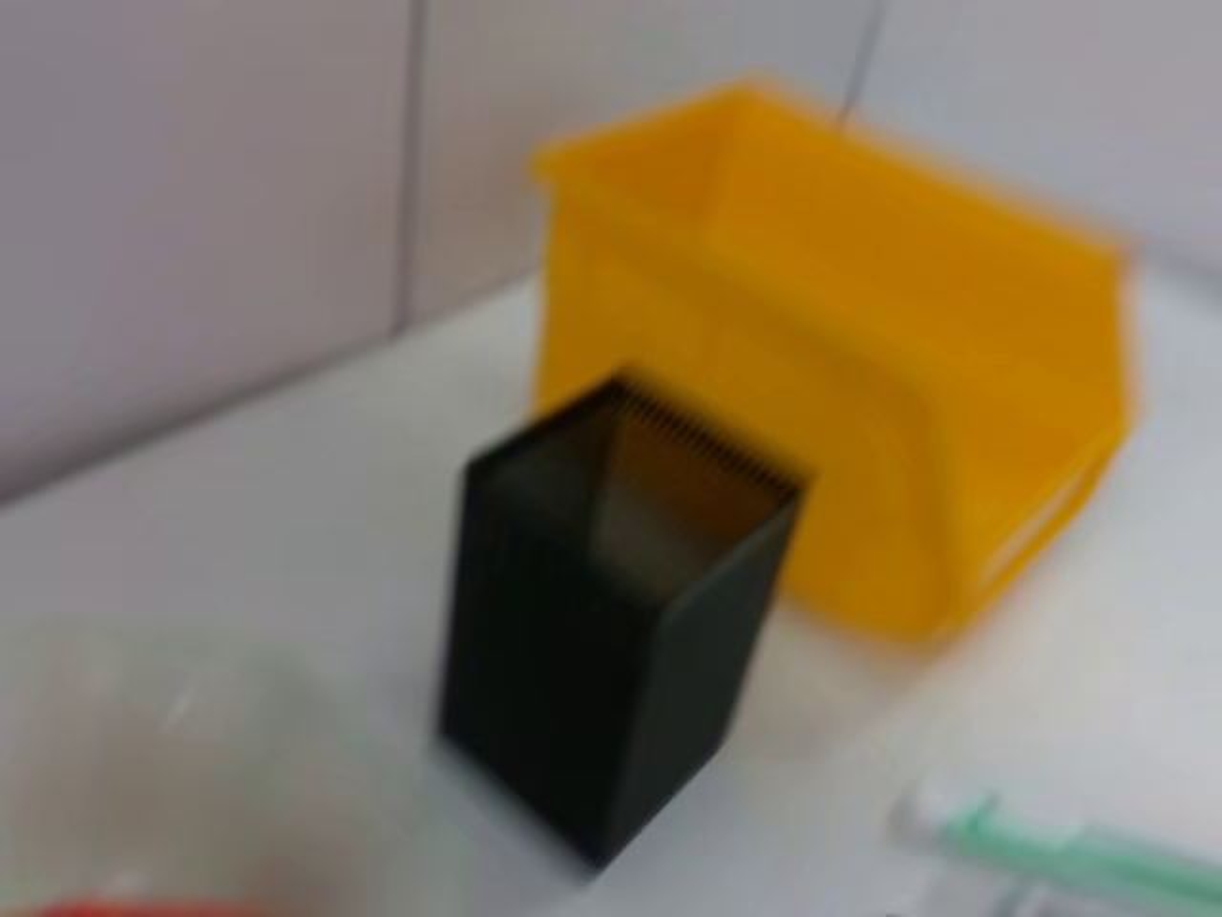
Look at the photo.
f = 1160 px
Width across the pen holder @ <611, 640>, please. Tell me briefly.
=> Roughly 9.7 cm.
Which is further into the scene, the pen holder @ <611, 640> or the bin @ <860, 440>? Answer in a sentence.
=> I'd go with the bin.
